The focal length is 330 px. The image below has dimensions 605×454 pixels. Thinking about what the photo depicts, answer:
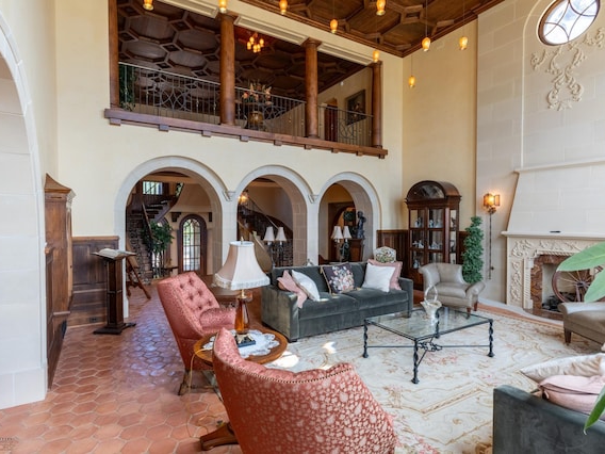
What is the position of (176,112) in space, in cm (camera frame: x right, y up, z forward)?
(-385, 349, 993)

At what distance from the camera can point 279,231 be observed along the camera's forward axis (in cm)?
866

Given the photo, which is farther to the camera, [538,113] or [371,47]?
[371,47]

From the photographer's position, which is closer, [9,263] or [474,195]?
[9,263]

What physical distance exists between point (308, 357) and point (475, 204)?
195 inches

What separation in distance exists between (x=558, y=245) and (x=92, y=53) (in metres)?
8.11

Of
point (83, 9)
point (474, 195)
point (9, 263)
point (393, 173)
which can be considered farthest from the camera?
point (393, 173)

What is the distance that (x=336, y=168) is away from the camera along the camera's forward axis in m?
7.46

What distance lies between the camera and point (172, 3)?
18.8ft

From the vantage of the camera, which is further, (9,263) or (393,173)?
(393,173)

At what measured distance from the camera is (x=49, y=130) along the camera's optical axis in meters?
4.09

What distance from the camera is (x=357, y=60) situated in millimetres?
7871

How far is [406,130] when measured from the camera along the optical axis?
8387 millimetres

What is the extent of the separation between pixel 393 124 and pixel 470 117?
1.87 metres

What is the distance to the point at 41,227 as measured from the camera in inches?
112

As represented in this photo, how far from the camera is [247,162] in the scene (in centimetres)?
636

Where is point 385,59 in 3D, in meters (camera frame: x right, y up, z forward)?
(2.02, 4.13, 8.20)

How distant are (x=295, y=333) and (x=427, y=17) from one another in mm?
6831

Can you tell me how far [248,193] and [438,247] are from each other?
25.1ft

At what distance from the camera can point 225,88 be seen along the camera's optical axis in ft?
20.1

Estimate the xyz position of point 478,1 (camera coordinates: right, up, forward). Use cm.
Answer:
(340, 435, 649)

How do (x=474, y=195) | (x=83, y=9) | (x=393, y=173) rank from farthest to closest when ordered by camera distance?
1. (x=393, y=173)
2. (x=474, y=195)
3. (x=83, y=9)

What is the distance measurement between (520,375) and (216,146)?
552 cm
